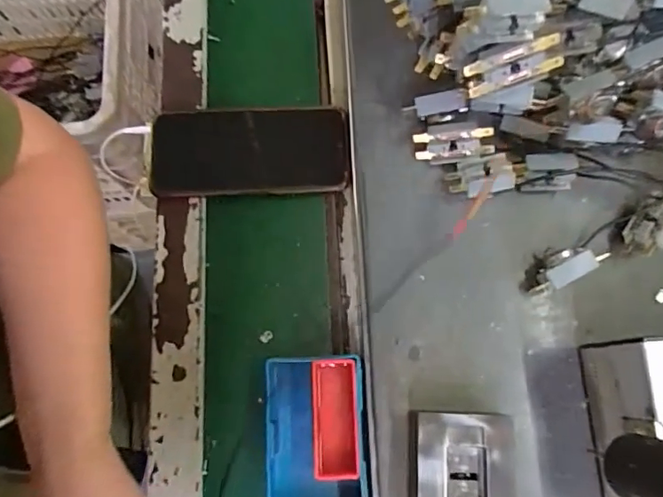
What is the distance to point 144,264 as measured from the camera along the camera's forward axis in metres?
0.54

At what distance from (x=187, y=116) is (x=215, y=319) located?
170mm

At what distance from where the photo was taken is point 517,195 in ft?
1.31

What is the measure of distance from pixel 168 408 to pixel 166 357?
0.04 meters

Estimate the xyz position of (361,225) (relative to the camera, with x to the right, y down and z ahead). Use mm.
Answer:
(24, -18, 402)

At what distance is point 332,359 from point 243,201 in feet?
0.50

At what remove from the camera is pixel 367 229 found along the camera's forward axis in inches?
15.73

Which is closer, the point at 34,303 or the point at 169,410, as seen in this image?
the point at 34,303

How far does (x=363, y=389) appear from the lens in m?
0.37

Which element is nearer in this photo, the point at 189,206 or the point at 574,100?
the point at 574,100

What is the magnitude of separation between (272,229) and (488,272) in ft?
0.58

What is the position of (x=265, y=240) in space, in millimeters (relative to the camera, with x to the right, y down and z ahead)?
(-54, -7, 420)

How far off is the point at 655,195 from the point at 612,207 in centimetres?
3.0

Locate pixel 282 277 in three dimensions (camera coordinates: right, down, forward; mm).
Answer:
(-40, 24, 417)

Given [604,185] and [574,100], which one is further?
[604,185]

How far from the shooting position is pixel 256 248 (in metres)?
0.42

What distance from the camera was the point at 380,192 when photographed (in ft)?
1.31

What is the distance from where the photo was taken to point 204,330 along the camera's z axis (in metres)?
0.40

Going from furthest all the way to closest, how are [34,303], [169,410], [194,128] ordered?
[194,128] → [169,410] → [34,303]

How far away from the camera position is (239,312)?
413 mm

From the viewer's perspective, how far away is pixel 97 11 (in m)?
0.83

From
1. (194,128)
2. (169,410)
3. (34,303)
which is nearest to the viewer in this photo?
(34,303)
